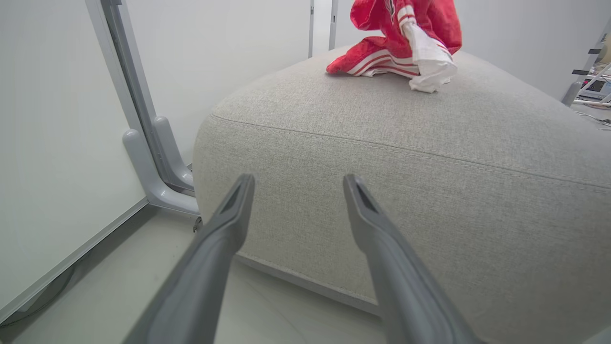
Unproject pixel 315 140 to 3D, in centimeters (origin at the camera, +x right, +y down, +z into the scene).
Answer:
(1.2, -2.6, 25.7)

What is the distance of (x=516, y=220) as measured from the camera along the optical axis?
7.83 inches

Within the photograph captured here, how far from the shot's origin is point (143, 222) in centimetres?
57.5

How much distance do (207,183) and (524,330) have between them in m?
0.421

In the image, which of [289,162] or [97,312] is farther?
[97,312]

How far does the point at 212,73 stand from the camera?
0.672 m

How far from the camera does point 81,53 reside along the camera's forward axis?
369 millimetres

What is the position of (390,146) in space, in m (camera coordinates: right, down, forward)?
(0.086, -0.017, 0.234)

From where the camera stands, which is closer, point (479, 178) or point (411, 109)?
point (479, 178)

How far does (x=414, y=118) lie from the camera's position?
0.250m

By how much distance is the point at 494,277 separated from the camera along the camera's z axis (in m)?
0.221

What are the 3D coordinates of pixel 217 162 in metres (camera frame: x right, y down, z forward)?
(-0.115, -0.002, 0.305)

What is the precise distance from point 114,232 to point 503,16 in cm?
153.5

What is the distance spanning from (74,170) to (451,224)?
1.889 ft

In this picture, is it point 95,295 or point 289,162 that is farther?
point 95,295

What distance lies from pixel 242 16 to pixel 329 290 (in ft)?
2.662

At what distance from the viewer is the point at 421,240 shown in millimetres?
235

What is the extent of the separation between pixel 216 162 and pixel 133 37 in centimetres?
36.2

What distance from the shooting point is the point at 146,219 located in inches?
23.04

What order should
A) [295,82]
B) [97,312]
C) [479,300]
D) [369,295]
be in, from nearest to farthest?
[479,300], [369,295], [295,82], [97,312]

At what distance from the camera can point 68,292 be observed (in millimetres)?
419

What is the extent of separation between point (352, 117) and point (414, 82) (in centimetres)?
8.9

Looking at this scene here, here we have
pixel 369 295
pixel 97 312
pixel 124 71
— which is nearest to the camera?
pixel 369 295
